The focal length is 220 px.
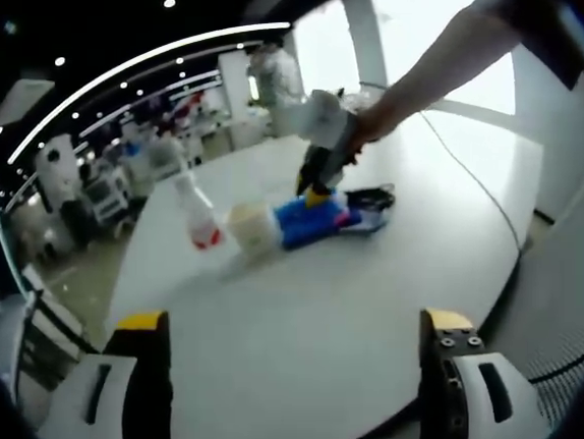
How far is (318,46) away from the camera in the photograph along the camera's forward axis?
294.7 cm

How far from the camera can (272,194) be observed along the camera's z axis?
570 millimetres

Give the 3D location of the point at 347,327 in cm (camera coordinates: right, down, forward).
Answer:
(6.6, 12.9, 23.0)

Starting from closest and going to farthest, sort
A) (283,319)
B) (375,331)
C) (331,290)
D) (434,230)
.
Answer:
(375,331)
(283,319)
(331,290)
(434,230)

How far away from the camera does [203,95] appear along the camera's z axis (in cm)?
464.9

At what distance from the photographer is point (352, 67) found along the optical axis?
262.5 centimetres

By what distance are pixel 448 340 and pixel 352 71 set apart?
141.31 inches

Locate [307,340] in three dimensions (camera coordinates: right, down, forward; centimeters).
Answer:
(1.9, 14.2, 22.6)

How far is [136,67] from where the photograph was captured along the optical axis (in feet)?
9.665

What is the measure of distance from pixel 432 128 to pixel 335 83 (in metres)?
2.848

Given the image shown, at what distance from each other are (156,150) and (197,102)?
11.704ft

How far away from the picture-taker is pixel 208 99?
474.4 centimetres

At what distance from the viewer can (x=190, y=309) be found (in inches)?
11.44

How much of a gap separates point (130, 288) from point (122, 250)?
2.274 meters

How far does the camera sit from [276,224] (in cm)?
37.3

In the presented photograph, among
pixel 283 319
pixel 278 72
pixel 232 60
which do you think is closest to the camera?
pixel 283 319

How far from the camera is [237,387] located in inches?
7.22

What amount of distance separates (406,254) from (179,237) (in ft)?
1.576

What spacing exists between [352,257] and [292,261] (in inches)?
3.79

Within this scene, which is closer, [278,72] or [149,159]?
[278,72]

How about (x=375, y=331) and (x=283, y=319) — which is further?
(x=283, y=319)

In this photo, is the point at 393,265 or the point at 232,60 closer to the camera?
the point at 393,265

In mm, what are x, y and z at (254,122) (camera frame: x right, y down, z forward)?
(-530, -1386, 2859)
